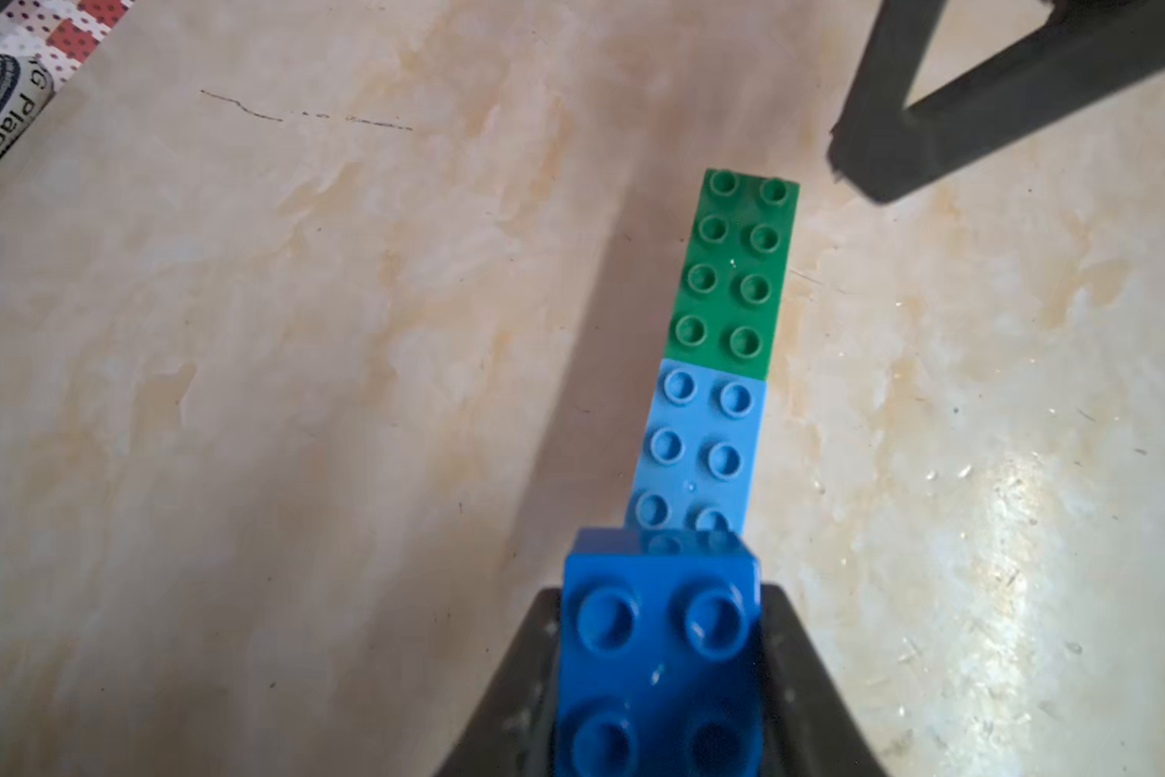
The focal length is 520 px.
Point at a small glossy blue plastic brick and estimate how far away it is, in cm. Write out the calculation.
Pixel: (697, 456)
Edge pixels: (643, 441), (754, 463)
Size in pixels = sqrt((754 - 643)^2 + (463 - 441)^2) = 113 px
Physical size ≈ 3.1 cm
Distance from the camera = focal length * physical size / size in pixels = 520 * 3.1 / 113 = 14.3 cm
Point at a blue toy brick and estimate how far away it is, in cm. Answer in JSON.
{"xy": [660, 594], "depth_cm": 7.9}
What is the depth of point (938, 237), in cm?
24.4
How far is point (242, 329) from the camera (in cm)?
25.9
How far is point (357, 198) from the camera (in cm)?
27.9
